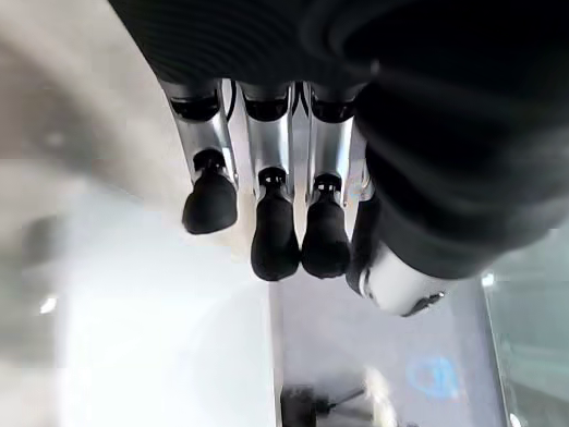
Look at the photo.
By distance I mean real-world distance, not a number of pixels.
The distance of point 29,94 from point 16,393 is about 8.3 cm.
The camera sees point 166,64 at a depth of 7.5 cm.
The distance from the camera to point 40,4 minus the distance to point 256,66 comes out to 3.2 cm.
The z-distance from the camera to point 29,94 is 9.1 cm.
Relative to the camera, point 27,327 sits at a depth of 9.6 cm.
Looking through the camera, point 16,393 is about 10.0 cm away.
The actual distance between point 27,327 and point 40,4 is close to 8.7 cm.
